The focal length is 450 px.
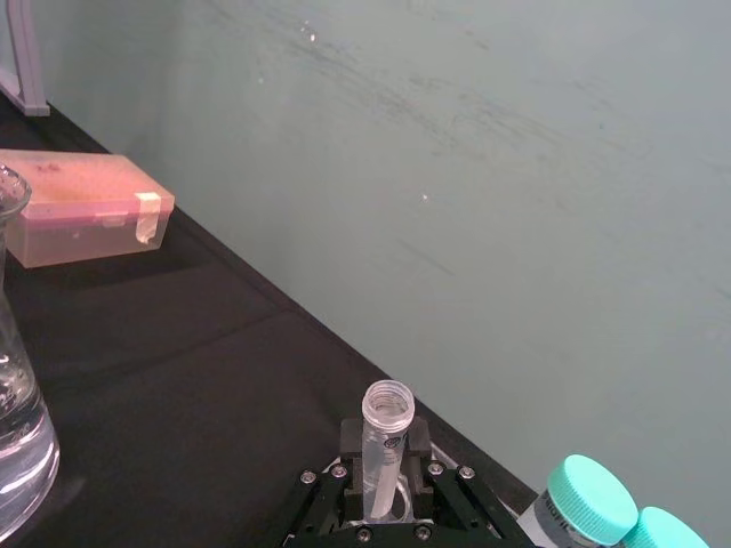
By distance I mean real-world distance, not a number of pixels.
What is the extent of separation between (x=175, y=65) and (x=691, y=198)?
3.103ft

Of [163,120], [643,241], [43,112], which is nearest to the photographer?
[43,112]

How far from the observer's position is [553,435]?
0.71 meters

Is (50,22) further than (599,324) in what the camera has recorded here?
Yes

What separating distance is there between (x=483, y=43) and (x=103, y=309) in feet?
1.94

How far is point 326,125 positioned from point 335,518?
740 millimetres

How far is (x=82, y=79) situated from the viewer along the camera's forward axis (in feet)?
3.58

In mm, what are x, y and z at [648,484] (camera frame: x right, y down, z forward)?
(416, 308, 652)

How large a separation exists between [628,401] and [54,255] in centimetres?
71.1

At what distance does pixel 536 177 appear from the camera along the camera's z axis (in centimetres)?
63.6

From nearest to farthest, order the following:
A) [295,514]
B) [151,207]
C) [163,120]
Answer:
1. [295,514]
2. [151,207]
3. [163,120]

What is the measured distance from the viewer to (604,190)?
597 millimetres

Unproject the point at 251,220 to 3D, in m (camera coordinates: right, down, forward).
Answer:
(-0.228, -0.110, 0.917)

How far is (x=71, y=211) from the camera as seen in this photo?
12.53 inches

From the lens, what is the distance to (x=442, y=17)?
653mm

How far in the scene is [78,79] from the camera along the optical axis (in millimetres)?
1099

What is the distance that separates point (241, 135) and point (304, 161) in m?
0.16

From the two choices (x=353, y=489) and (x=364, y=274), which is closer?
(x=353, y=489)

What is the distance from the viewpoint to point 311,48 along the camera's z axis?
0.77 m

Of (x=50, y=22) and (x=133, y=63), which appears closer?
(x=133, y=63)

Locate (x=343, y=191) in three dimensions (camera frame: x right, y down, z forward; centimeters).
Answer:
(-3.6, -14.8, 79.5)

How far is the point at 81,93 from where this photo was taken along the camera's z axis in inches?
43.57

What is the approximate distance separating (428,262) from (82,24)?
1.00 metres
